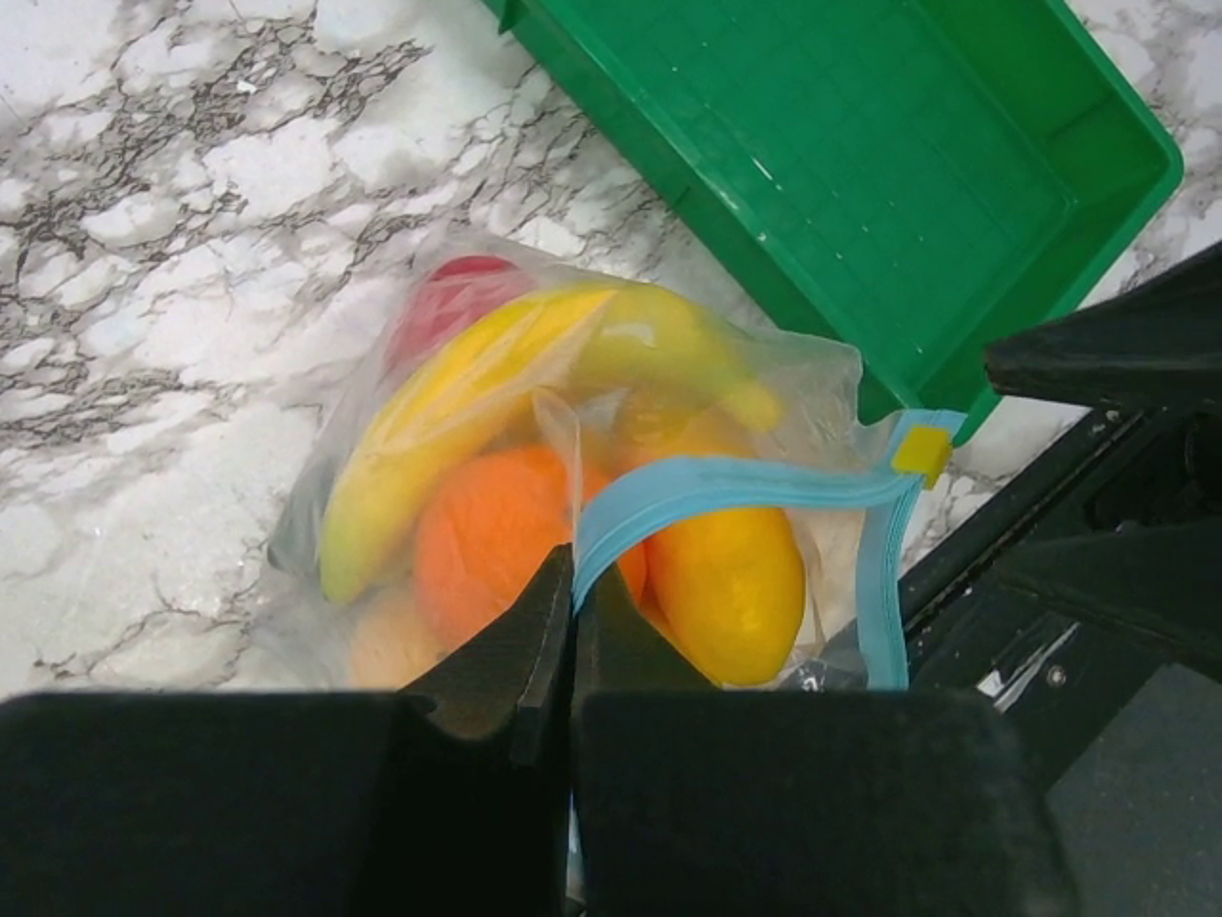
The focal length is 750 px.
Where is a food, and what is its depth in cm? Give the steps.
Position in the image: (499, 511)
Edge pixels: (419, 600), (558, 461)
Span in pixels = sqrt((558 - 419)^2 + (600 - 461)^2) = 197 px
True span: about 6.1 cm
Distance from the camera = focal length * true span / span in pixels = 750 * 6.1 / 197 = 23.2 cm
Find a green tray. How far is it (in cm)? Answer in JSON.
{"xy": [919, 176], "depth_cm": 44.8}
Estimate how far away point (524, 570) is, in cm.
21.2
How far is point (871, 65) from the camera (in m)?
0.446
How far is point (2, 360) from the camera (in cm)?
32.1
